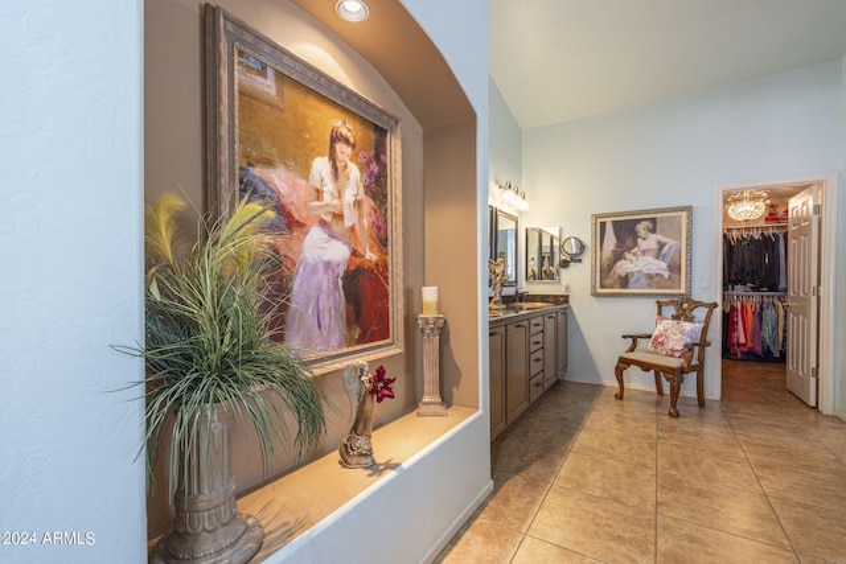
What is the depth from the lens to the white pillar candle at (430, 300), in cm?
185.9
